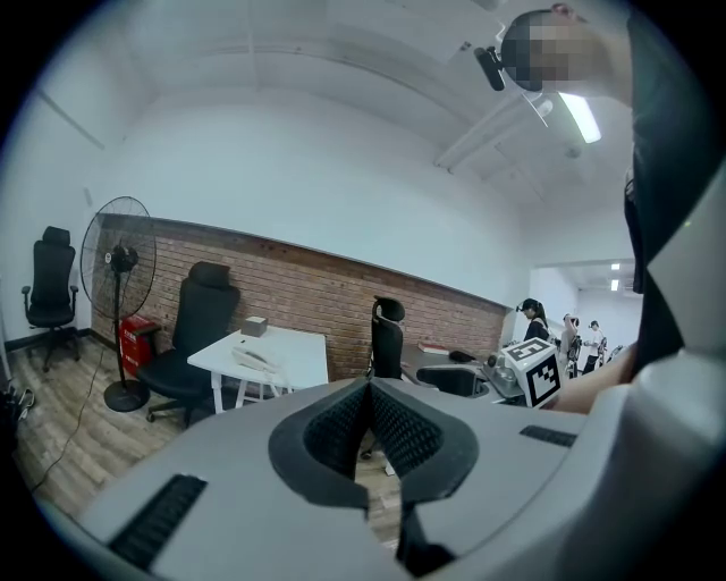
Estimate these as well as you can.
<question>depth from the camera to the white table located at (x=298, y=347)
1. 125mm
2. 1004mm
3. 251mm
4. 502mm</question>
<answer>2</answer>
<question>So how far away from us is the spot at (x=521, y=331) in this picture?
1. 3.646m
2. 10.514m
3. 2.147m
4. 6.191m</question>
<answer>3</answer>
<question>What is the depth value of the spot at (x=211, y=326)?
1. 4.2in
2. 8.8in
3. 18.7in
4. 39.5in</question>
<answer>4</answer>
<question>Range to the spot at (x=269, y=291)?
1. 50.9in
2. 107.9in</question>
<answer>1</answer>
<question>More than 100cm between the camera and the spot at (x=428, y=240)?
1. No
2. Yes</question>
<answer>2</answer>
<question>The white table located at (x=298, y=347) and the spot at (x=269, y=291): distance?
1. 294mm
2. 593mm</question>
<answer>2</answer>
